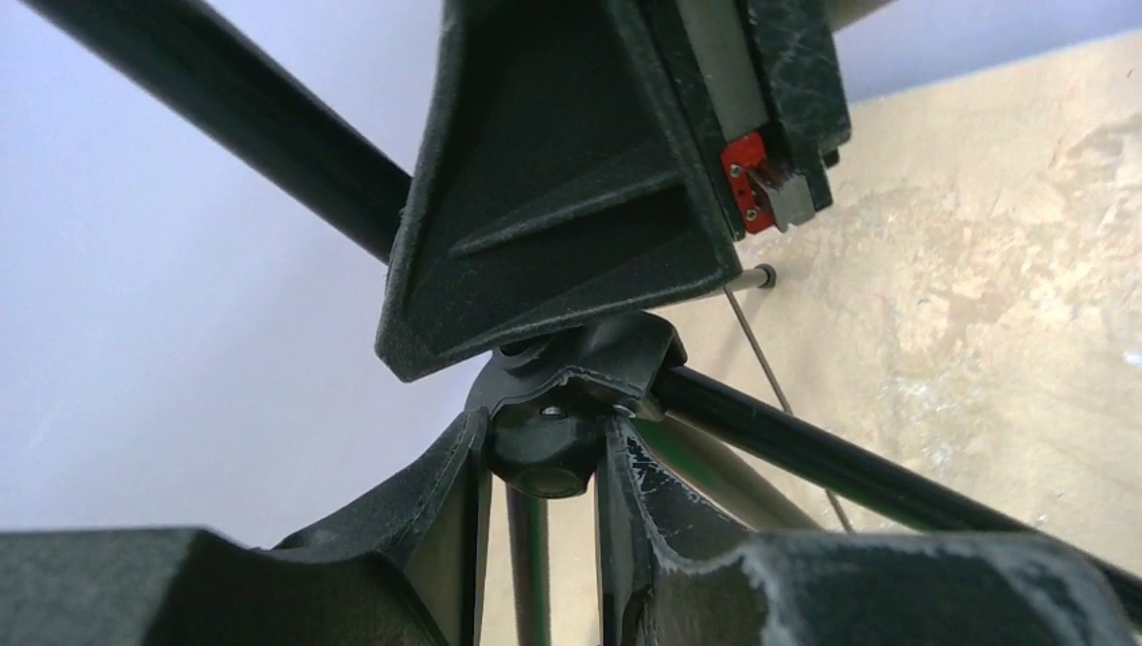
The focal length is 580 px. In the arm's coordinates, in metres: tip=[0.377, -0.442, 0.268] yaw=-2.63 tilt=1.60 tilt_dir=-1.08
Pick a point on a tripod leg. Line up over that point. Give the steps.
Tripod leg: pixel (525, 508)
Spot straight below the gripper: (549, 426)
Error right in the image ~ -0.009 m
Error up in the image ~ -0.019 m
Image right, in the arm's axes = (cos(yaw), sin(yaw)) = (cos(-2.63), sin(-2.63)) = (-0.872, -0.490)
Image up, in the arm's axes = (-sin(yaw), cos(yaw)) = (0.490, -0.872)
Move = error right * image right + error up * image up = -0.009 * (-0.872, -0.490) + (-0.019) * (0.490, -0.872) = (-0.001, 0.021) m
Target = tip + move = (0.377, -0.442) + (-0.001, 0.021) = (0.376, -0.421) m
Distance to move = sqrt((-0.001)**2 + 0.021**2) = 0.021 m
Lined up to begin with (within 0.02 m)? 0.021 >= 0.02, so no
